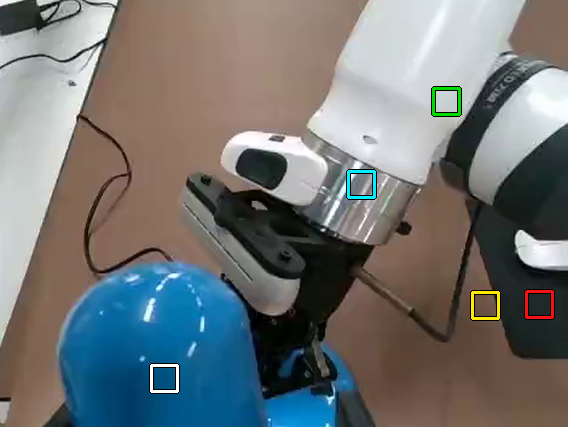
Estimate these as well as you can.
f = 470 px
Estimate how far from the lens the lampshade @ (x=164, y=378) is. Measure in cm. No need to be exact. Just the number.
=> 10
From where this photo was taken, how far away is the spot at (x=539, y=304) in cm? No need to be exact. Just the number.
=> 49
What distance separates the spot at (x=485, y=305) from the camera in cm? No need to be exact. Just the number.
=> 49
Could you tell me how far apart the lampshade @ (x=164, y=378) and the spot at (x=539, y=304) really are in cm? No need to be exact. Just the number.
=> 48
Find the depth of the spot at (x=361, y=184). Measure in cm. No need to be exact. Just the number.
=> 29
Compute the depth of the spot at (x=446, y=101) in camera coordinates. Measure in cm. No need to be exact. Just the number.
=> 28
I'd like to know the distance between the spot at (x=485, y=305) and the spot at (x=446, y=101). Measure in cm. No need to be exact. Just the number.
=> 28
